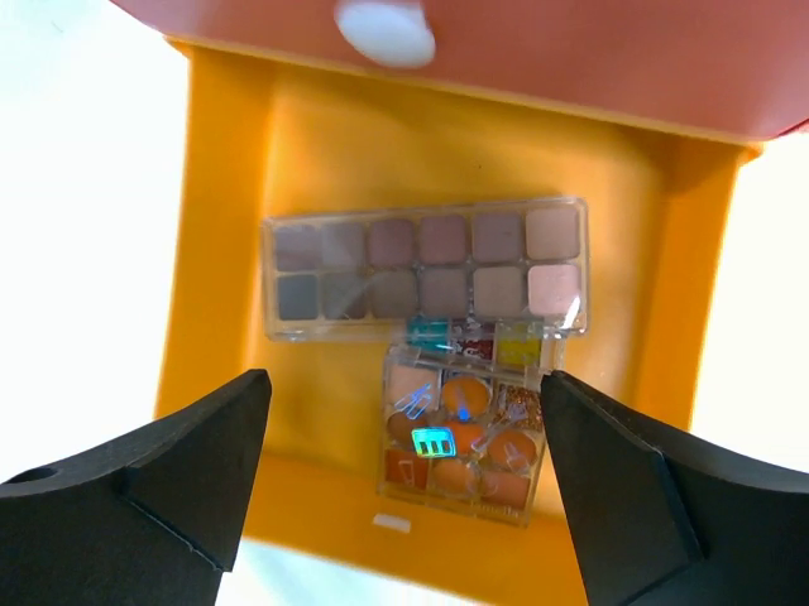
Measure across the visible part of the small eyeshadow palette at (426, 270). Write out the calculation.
Actual size ≈ 12.8 cm
Opposite edges: (263, 276), (586, 266)
Size in the image = √((586 - 263)² + (276 - 266)²) = 323 px
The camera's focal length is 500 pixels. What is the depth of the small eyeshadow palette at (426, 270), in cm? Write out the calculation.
Distance = focal length · actual size / size in the image = 500 · 12.8 / 323 = 19.8 cm
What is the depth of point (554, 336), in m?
0.18
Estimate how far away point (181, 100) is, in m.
0.24
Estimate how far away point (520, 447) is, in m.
0.19
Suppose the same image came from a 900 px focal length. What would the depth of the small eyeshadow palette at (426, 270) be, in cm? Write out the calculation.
Distance = focal length · actual size / size in the image = 900 · 12.8 / 323 = 35.7 cm
